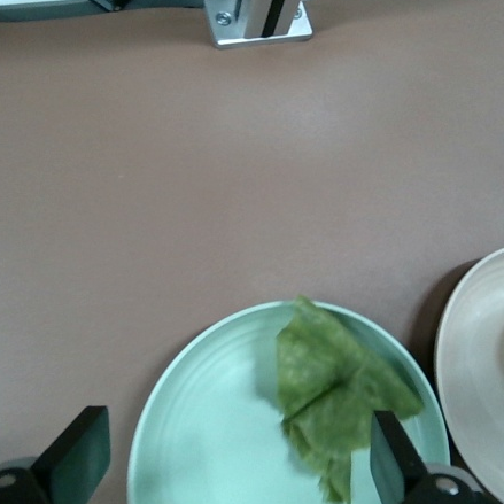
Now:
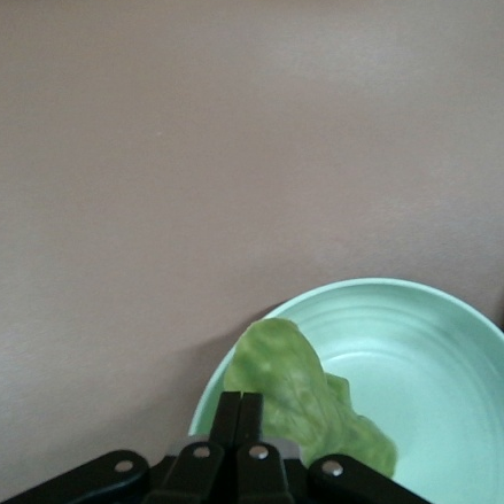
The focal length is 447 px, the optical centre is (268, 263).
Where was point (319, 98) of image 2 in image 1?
[259, 151]
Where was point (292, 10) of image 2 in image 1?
[237, 79]
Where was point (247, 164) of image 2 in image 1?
[196, 204]
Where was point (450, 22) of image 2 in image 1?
[368, 93]
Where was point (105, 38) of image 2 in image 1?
[77, 95]
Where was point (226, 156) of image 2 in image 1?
[178, 197]
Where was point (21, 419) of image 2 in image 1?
out of view
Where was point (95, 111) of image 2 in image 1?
[67, 156]
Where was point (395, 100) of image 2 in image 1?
[322, 154]
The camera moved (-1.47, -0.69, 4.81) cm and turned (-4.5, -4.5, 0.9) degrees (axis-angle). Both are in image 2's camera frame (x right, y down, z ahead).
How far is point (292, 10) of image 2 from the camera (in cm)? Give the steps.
Same point in image 1: (237, 79)
Lens distortion: small
Without the rotation = (237, 79) rotated by (4.5, 4.5, -0.9) degrees = (268, 37)
Parallax in y = 37 - 10 = 27 px
Pixels from centre = 37 - 263 = -226 px
Depth = (focal length * move down - pixels from centre * move ahead) / parallax = (447 * (-0.69) - (-226) * 4.81) / 27 = (-308.43 - (-1087.06)) / 27 = 778.63 / 27 = 28.8 cm
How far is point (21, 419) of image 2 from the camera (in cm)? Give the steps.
Same point in image 1: out of view, so can't triangulate
Depth ~ 22.5 cm
